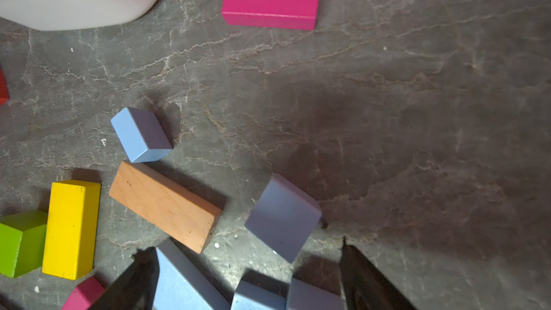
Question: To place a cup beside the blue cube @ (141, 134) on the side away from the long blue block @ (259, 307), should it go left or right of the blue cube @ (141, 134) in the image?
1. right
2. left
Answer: 2

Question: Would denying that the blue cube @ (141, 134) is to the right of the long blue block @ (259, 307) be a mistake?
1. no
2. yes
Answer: 1

